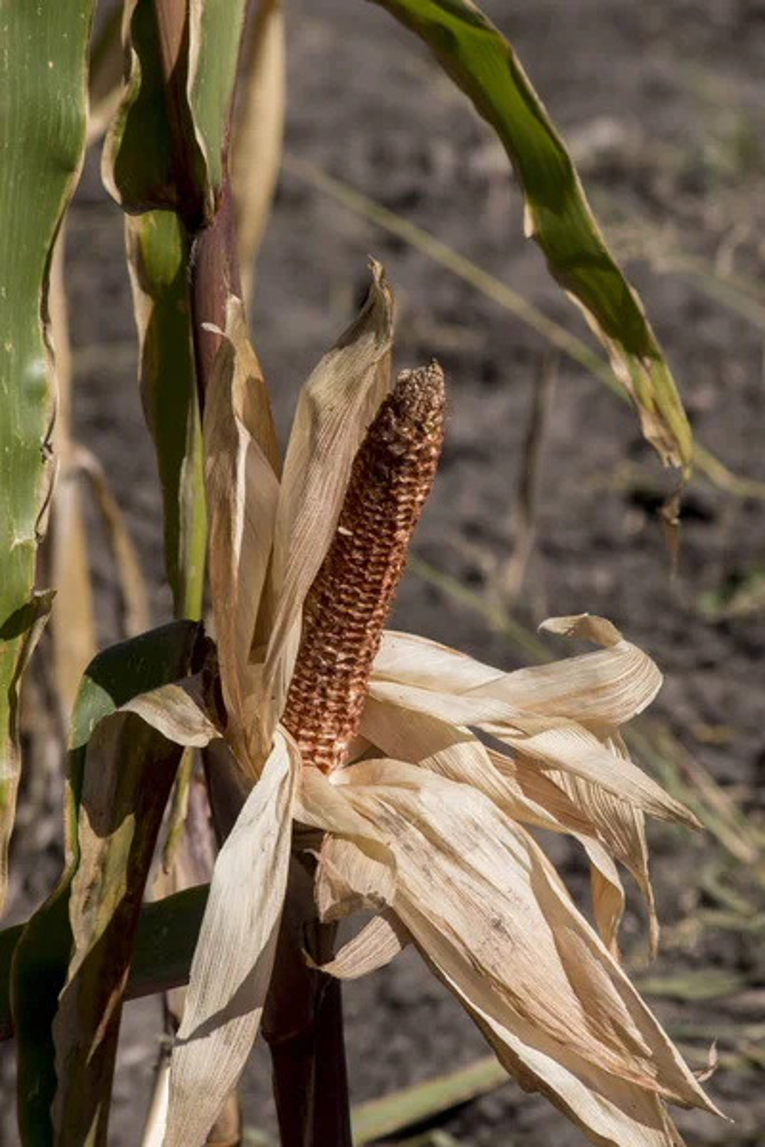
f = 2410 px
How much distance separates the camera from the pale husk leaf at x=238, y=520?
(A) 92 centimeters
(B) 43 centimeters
(A) 92 centimeters
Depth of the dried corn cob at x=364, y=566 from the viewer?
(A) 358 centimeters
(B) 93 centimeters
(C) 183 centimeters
(B) 93 centimeters
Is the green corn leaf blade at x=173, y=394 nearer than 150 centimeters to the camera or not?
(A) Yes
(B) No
(A) Yes
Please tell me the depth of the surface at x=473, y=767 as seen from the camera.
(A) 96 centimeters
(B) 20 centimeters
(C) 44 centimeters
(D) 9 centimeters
(A) 96 centimeters
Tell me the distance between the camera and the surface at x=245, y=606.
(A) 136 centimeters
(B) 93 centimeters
(B) 93 centimeters
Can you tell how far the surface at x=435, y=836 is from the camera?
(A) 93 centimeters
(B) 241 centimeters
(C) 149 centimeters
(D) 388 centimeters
(A) 93 centimeters
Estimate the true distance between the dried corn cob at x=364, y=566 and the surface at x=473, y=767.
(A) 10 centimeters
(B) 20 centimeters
(A) 10 centimeters
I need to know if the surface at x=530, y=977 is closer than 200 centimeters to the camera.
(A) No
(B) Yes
(B) Yes
